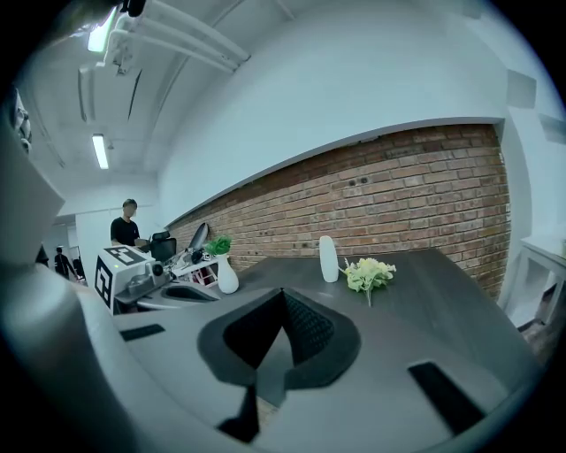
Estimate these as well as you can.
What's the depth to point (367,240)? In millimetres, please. around 726 mm
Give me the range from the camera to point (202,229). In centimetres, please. around 160.0 cm
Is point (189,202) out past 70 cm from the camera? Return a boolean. true
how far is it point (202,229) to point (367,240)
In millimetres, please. around 1788 mm
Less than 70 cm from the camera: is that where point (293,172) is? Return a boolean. false
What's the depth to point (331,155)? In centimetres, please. around 77.2 cm
